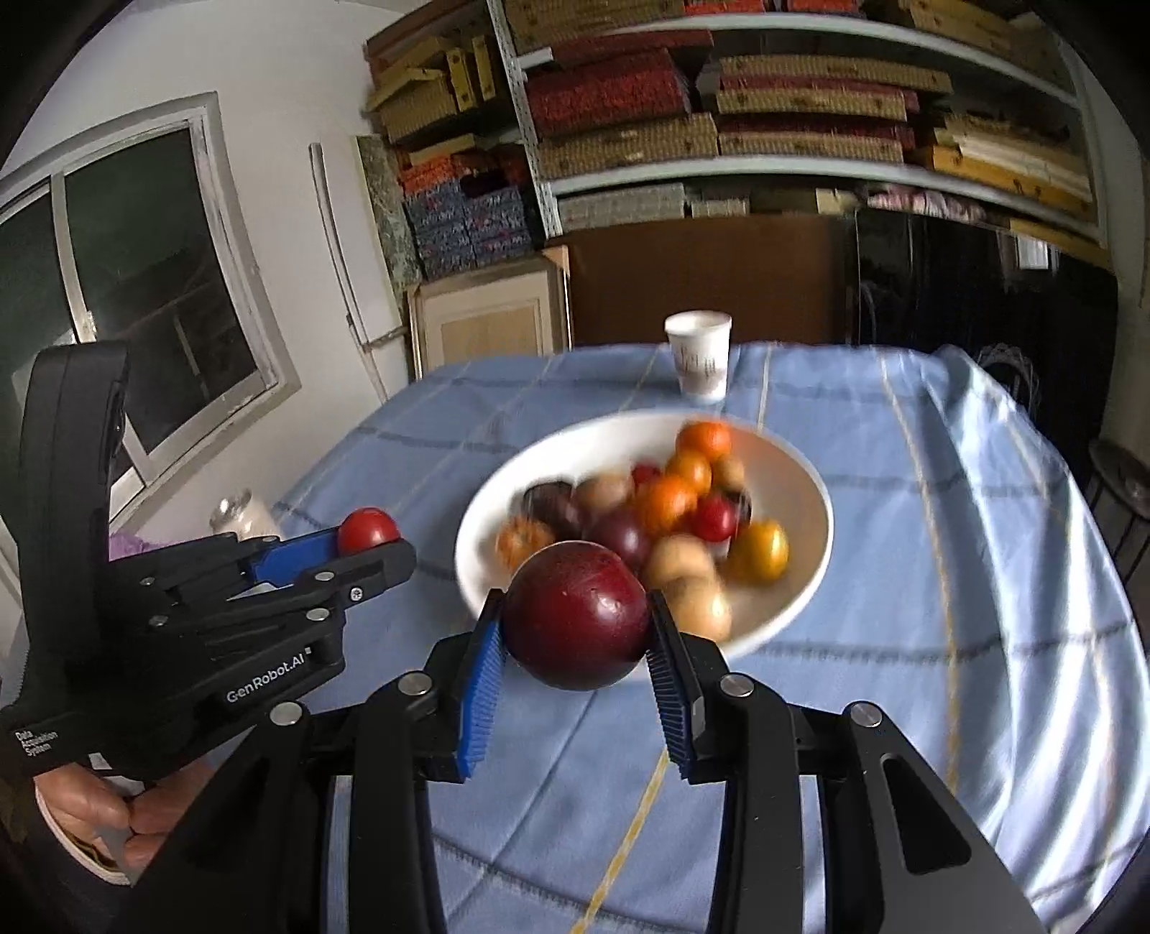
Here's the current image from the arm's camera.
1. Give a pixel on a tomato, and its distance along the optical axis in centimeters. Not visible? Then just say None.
(x=367, y=530), 16.7 centimeters
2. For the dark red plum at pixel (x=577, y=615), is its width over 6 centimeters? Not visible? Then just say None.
No
